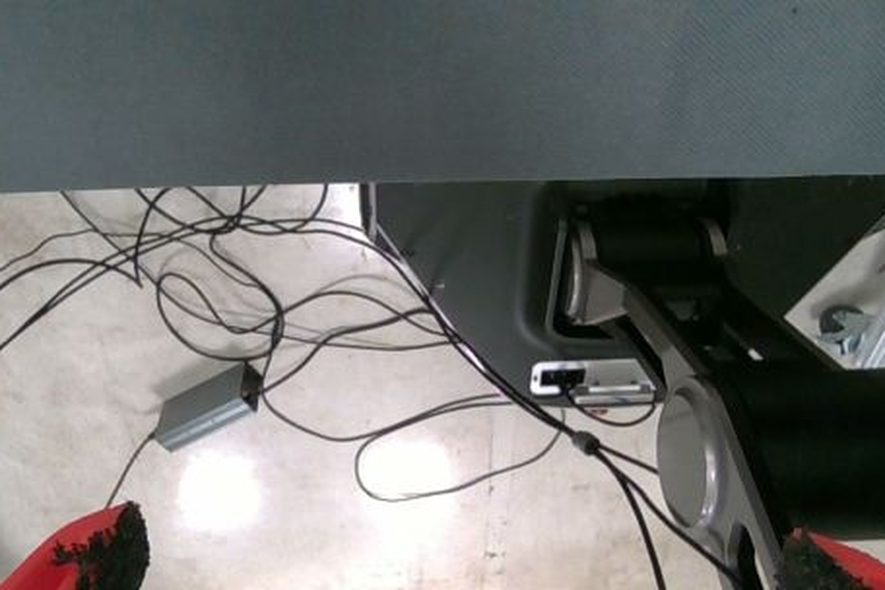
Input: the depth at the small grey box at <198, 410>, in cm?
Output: The z-distance from the camera to the small grey box at <198, 410> is 138.1cm.
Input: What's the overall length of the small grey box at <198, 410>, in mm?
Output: The span of the small grey box at <198, 410> along its longest direction is 216mm.
